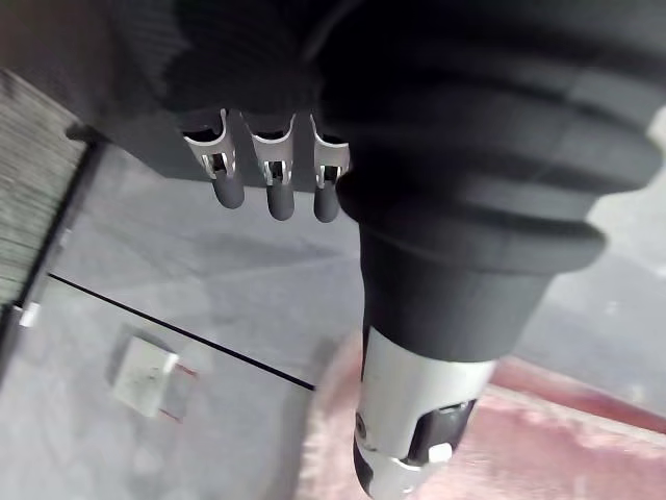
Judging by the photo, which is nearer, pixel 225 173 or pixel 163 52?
pixel 163 52

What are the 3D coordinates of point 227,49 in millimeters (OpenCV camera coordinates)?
(-27, -50, 75)

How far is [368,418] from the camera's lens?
0.082 metres

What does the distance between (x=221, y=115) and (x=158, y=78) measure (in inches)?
1.33

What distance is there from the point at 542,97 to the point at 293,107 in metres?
0.069

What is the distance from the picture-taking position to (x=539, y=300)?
6.4 cm

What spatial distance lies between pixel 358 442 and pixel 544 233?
3.09 inches

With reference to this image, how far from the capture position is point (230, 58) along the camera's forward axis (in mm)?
78

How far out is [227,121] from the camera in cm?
13.1

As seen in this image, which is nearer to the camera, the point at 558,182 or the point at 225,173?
the point at 558,182

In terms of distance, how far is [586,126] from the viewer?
0.045 m

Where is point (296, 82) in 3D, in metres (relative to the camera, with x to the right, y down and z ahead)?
(-0.012, -0.045, 0.080)

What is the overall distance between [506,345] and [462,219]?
33 mm

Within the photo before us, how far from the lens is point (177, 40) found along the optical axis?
7.5cm

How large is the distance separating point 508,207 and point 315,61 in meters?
0.045

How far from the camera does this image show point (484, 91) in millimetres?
40

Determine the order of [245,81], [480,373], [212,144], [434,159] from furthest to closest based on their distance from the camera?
[212,144]
[245,81]
[480,373]
[434,159]

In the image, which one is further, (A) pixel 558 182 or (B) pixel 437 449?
(B) pixel 437 449

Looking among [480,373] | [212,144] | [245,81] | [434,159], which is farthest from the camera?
[212,144]

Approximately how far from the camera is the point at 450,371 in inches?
2.49

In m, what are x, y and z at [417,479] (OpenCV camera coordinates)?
(0.021, 0.062, 0.089)

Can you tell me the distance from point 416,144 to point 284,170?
0.408 feet

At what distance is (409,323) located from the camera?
0.061m
